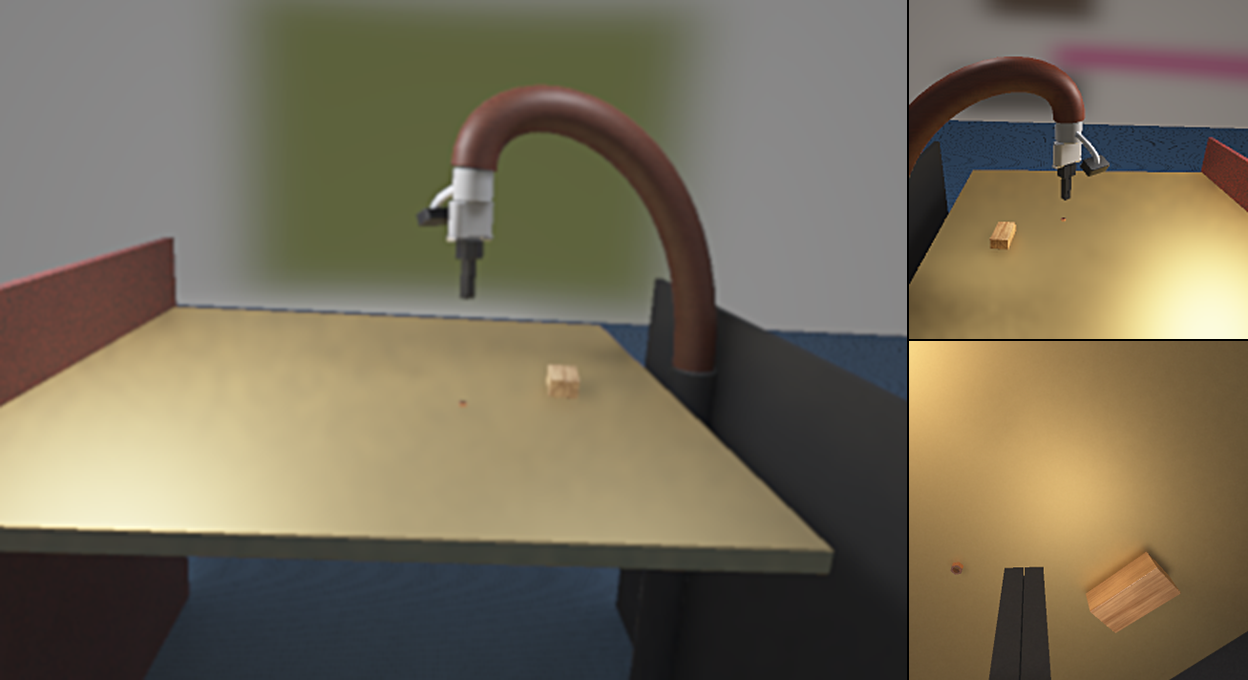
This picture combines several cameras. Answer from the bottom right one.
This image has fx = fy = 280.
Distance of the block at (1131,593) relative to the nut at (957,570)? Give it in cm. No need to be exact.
20
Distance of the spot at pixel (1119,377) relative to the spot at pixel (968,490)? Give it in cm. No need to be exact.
17
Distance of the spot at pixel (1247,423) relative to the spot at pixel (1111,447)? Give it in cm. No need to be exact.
13
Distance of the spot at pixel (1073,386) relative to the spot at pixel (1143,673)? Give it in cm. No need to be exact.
42
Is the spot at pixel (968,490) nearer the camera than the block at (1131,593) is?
Yes.
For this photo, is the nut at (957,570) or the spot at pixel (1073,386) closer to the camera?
spot at pixel (1073,386)
